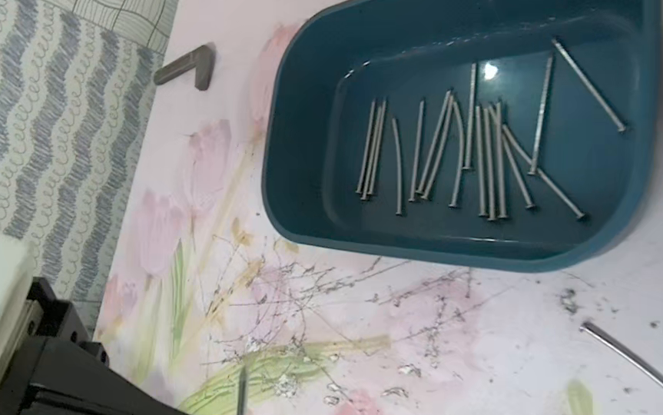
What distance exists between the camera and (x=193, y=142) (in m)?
0.584

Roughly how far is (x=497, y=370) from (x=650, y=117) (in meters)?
0.161

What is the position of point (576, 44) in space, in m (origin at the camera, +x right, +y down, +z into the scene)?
(0.142, -0.091, 0.338)

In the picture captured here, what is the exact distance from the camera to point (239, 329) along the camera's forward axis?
1.597 feet

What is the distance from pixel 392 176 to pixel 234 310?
8.01 inches

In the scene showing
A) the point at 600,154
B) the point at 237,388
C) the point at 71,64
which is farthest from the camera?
the point at 71,64

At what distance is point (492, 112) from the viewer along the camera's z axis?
0.363m

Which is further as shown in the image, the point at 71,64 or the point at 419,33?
the point at 71,64

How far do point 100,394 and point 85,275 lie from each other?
580 mm

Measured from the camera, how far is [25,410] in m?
0.169

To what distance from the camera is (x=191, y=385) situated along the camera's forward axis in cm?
51.8

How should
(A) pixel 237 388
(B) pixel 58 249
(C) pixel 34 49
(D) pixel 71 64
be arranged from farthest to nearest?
(B) pixel 58 249 > (D) pixel 71 64 > (C) pixel 34 49 > (A) pixel 237 388

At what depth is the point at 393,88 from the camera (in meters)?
0.415

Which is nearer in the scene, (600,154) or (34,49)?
(600,154)

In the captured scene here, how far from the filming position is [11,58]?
0.560 metres

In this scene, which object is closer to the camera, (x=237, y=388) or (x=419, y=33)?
(x=419, y=33)

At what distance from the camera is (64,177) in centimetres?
63.9

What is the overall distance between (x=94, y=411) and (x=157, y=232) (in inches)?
17.64

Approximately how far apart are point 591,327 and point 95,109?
59.7 cm

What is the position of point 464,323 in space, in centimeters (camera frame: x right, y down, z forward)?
(8.2, 7.0, 35.7)

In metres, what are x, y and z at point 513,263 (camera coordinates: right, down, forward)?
(0.086, 0.026, 0.275)

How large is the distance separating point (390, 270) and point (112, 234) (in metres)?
0.481

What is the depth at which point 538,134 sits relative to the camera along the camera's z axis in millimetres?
340
